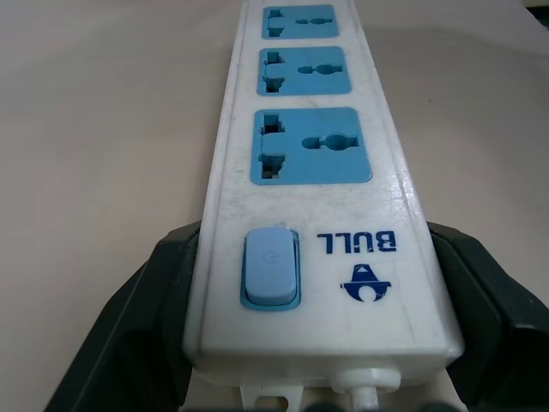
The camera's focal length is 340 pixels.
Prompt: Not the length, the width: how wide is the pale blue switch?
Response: I'd estimate 1.1 cm.

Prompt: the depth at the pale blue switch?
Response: It's roughly 7.1 cm from the lens.

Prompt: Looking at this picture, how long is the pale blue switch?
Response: Approximately 1.7 cm.

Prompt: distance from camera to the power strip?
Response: That's 7.1 cm.

